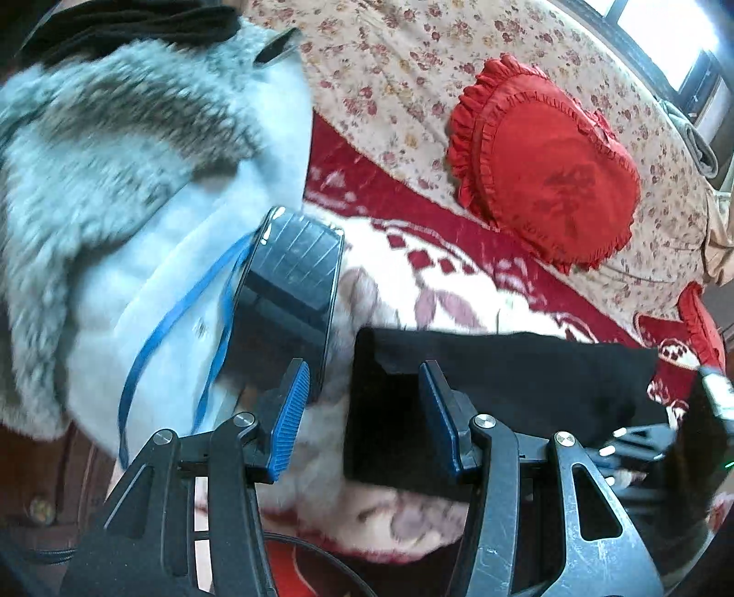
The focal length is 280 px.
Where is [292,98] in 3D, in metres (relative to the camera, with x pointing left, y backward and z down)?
(0.080, -0.254, -0.229)

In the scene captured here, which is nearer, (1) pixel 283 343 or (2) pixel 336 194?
(1) pixel 283 343

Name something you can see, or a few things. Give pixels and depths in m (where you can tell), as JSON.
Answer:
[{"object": "phone", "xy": [294, 285], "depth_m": 0.216}, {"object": "red-and-white patterned blanket", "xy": [459, 285], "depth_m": 0.276}, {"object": "red heart-shaped pillow", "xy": [551, 170], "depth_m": 0.332}, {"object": "black pants", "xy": [505, 381]}, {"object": "floral sheet", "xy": [390, 69], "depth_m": 0.382}]

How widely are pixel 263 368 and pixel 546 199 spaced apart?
453mm

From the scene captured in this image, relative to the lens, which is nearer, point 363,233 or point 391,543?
point 391,543

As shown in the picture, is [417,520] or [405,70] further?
[405,70]

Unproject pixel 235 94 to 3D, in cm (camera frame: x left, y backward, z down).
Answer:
(9.4, -15.1, -15.1)

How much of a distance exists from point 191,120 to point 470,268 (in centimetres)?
29.6

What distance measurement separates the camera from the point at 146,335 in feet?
0.40

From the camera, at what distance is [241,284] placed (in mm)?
196

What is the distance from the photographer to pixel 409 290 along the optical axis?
25.7 cm

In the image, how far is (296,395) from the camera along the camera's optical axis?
0.10 metres

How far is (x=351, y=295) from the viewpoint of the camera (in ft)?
0.77

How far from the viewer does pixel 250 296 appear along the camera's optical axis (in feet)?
0.64

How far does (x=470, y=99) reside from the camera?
0.34 m

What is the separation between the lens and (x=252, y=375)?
17.2 centimetres

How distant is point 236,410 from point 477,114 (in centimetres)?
49.0

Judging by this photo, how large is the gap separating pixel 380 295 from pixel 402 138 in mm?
346
